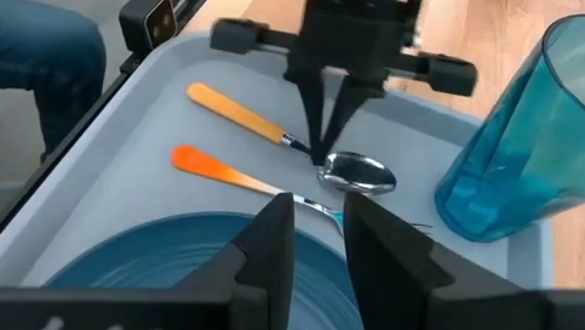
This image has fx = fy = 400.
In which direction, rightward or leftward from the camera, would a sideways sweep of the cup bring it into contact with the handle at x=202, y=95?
leftward

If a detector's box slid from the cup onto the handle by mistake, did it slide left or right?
left

